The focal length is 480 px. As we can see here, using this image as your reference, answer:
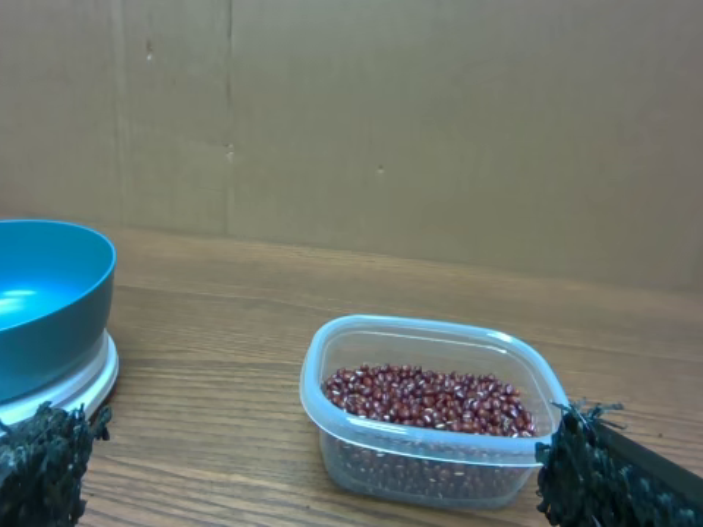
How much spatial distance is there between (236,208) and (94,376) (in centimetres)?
33.4

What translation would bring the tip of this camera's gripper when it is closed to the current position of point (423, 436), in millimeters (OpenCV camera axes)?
(43, 56, 156)

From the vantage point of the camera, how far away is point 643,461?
0.244ft

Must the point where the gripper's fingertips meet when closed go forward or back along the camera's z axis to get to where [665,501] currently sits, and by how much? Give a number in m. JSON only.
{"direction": "back", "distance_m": 0.026}

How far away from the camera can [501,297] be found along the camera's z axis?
0.56 m

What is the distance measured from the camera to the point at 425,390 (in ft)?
1.06

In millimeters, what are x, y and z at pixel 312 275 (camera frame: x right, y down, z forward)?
(-47, 15, 563)

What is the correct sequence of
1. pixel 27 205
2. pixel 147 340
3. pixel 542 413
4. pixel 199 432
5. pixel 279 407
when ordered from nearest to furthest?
pixel 542 413 → pixel 199 432 → pixel 279 407 → pixel 147 340 → pixel 27 205

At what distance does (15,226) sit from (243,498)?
0.28 metres

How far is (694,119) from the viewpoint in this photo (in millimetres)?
542

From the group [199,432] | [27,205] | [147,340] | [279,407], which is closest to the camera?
[199,432]

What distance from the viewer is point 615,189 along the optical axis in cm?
58.2

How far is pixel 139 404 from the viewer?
1.134 ft

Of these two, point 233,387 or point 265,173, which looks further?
point 265,173

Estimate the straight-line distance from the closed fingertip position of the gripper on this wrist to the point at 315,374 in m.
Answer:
0.20

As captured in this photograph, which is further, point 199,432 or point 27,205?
point 27,205

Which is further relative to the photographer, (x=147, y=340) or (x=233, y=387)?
(x=147, y=340)

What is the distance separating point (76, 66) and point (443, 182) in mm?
472

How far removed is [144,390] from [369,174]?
0.36 m

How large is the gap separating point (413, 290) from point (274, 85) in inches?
11.48

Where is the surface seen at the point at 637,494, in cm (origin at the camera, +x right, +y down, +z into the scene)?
(4.3, 3.5, 7.4)

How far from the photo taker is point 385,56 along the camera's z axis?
53.7 cm

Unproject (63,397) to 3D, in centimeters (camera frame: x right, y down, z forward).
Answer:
(-18.8, 8.8, 29.9)

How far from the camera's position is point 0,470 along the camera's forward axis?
0.219 feet

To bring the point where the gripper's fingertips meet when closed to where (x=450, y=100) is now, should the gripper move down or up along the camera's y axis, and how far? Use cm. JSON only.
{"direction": "up", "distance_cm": 22.2}

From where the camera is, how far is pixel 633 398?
0.42 meters

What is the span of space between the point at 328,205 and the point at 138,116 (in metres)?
0.27
